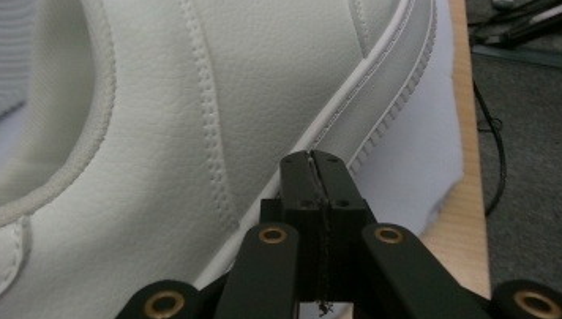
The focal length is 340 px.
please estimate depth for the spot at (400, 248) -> 6.7 cm
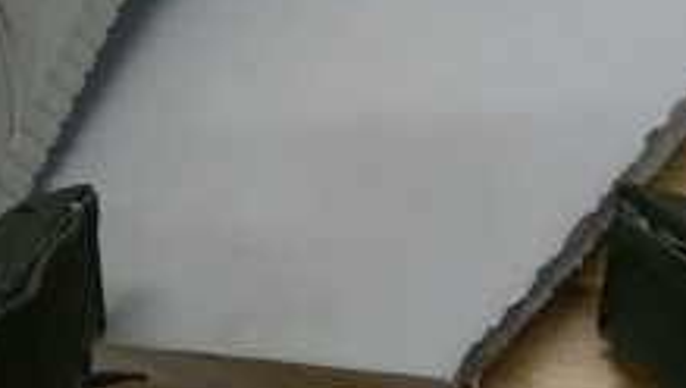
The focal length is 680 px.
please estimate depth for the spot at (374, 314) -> 10.1 cm
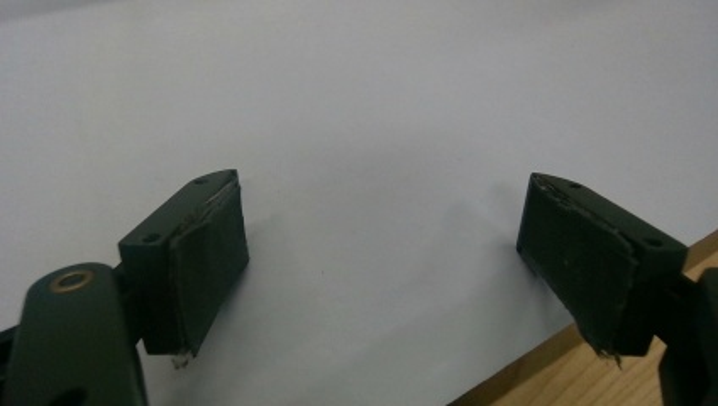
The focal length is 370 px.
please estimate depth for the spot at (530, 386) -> 9.8 cm
